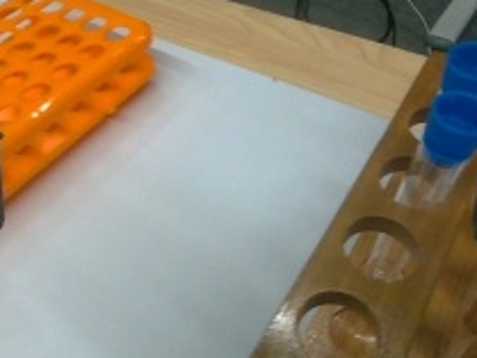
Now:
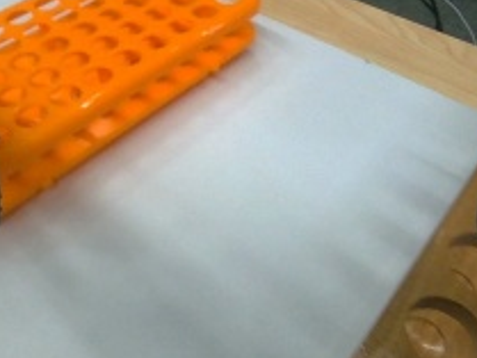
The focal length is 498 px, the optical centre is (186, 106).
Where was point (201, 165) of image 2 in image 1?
[100, 217]
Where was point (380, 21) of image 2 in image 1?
[293, 32]
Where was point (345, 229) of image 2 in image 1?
[249, 270]
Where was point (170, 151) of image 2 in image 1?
[67, 206]
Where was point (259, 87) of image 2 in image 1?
[162, 122]
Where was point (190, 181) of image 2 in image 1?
[87, 237]
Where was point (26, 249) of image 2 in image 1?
out of view
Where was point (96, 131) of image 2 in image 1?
out of view
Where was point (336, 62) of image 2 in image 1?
[243, 84]
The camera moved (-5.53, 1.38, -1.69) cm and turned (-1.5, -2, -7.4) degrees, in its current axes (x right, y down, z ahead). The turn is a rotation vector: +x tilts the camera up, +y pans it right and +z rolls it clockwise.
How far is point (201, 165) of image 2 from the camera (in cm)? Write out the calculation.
Same point in image 1: (100, 217)
Lens distortion: small
Without the rotation = (100, 217) rotated by (1.5, 2, 7.4) degrees = (106, 192)
Disparity in x = 106 - 201 = -95 px
Pixels from centre = 106 - 186 = -80 px
Depth = (focal length × move right - pixels from centre × move ahead) / disparity = (498 × (-5.53) - (-80) × (-1.69)) / (-95) = (-2753.94 - 135.2) / (-95) = -2889.14 / (-95) = 30.4 cm
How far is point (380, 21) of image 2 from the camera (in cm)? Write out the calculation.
Same point in image 1: (293, 32)
Lens distortion: small
Without the rotation = (293, 32) rotated by (1.5, 2, 7.4) degrees = (321, 34)
Disparity in x = 321 - 380 = -59 px
Pixels from centre = 321 - 186 = 135 px
Depth = (focal length × move right - pixels from centre × move ahead) / disparity = (498 × (-5.53) - 135 × (-1.69)) / (-59) = (-2753.94 - (-228.15)) / (-59) = -2525.79 / (-59) = 42.8 cm
